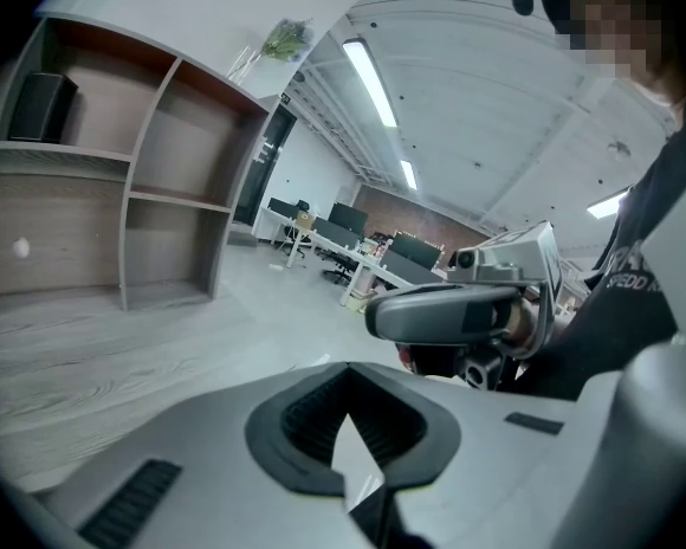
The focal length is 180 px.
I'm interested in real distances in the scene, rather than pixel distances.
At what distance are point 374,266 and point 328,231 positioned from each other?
0.779 metres

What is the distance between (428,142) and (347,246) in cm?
193.0

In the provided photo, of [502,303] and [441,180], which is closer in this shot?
[502,303]

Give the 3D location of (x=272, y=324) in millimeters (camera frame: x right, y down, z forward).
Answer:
(-581, 415, 1383)

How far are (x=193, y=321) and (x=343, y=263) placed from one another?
2.815 metres

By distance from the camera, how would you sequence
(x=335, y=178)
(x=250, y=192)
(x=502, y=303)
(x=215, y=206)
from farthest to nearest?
(x=335, y=178), (x=250, y=192), (x=215, y=206), (x=502, y=303)

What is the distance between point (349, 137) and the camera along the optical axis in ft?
9.206

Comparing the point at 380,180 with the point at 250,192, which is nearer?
the point at 250,192

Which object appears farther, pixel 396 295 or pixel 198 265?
pixel 198 265

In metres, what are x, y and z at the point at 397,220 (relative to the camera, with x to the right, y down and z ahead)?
(1.339, -1.318, 4.137)

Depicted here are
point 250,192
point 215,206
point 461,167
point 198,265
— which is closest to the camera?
point 215,206

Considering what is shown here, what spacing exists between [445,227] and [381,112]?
3086 mm

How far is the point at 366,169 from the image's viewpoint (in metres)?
3.966

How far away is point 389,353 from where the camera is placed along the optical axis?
1.698m

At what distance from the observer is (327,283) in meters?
2.729

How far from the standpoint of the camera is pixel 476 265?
12.8 cm

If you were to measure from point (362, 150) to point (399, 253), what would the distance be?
7.953ft

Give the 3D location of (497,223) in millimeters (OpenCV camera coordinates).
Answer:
(3151, -1061, 2890)

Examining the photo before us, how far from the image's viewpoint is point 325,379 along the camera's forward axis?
8.4 cm

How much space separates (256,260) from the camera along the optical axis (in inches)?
92.25

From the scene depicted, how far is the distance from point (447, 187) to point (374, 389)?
12.987 feet

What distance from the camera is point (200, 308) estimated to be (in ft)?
1.218

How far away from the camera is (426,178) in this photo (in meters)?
3.101
